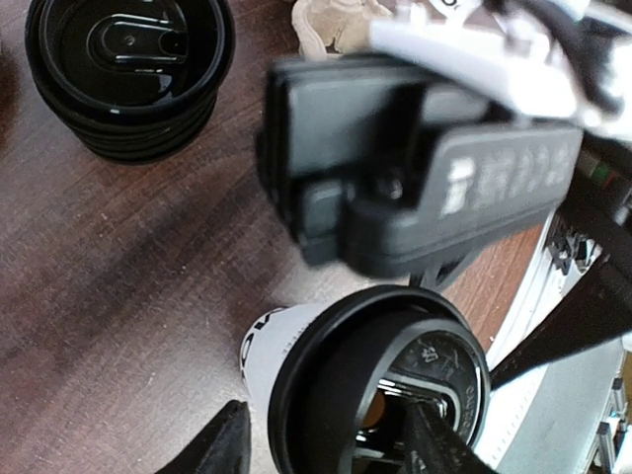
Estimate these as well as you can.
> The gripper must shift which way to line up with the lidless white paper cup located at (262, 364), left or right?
Left.
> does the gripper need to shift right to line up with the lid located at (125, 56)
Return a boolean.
False
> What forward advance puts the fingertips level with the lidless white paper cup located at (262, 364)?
4.4 cm.
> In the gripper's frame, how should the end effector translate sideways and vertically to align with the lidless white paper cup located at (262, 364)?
3.0 cm left and 2.0 cm down.
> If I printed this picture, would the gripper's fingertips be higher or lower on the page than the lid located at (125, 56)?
Lower.
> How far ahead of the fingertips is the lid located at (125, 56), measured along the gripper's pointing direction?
6.5 cm.
